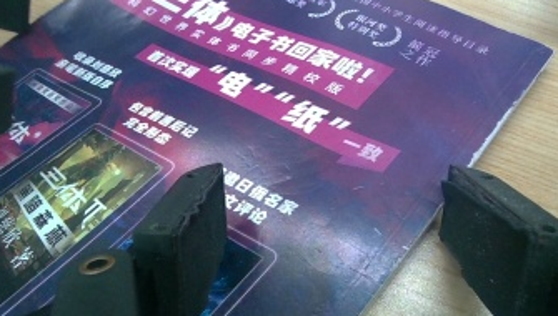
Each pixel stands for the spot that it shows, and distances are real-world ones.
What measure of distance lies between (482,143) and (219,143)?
3.34 inches

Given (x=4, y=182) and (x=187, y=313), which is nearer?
(x=187, y=313)

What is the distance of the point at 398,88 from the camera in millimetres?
125

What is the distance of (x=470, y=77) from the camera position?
12.3cm

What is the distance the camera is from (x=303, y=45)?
14.4cm

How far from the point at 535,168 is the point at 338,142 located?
6.3 centimetres

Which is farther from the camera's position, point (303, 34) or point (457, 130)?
point (303, 34)

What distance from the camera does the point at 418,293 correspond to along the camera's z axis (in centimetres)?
9.5

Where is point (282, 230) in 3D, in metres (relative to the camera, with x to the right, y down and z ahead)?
(0.001, 0.021, 0.104)

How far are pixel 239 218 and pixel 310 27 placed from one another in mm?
86

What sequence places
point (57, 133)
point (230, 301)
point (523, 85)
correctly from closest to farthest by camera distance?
point (230, 301), point (523, 85), point (57, 133)

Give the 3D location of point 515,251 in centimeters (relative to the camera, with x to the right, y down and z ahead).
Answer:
(4.3, 1.7, 6.2)

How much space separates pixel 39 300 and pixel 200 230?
6.3cm

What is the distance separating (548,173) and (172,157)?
0.12 m

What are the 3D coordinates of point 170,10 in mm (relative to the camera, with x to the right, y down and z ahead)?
(-48, -65, 166)

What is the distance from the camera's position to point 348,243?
0.324 feet

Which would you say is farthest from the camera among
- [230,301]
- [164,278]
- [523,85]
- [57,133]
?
[57,133]

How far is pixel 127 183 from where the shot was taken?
121mm

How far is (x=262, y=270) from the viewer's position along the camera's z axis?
9.8cm

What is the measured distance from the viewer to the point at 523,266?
60 millimetres

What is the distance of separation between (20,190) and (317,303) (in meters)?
0.11

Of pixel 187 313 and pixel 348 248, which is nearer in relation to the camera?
pixel 187 313

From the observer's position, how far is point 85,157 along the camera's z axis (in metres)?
0.13
